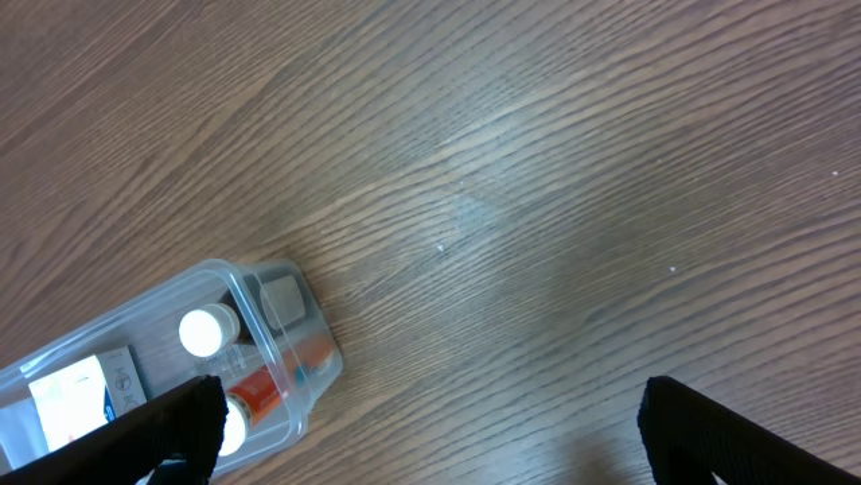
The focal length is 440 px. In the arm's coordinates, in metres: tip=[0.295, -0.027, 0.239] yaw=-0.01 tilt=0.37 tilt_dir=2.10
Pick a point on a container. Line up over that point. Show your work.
Container: at (264, 303)
Going straight down, the gripper lands at: (492, 251)
Gap right in the image ≈ -0.149 m
Gap up in the image ≈ -0.030 m
Image right, in the arm's axes = (cos(yaw), sin(yaw)) = (cos(-0.01), sin(-0.01)) = (1.000, -0.010)
Image up, in the arm's axes = (-sin(yaw), cos(yaw)) = (0.010, 1.000)
Move = gap right · image right + gap up · image up = -0.149 · (1.000, -0.010) + (-0.030) · (0.010, 1.000) = (-0.149, -0.029) m
Goal = tip + move = (0.295, -0.027) + (-0.149, -0.029) = (0.146, -0.056) m
Distance to move = √((-0.149)² + (-0.029)²) = 0.152 m
Lined up already (within 0.02 m)? 0.152 ≥ 0.02, so no
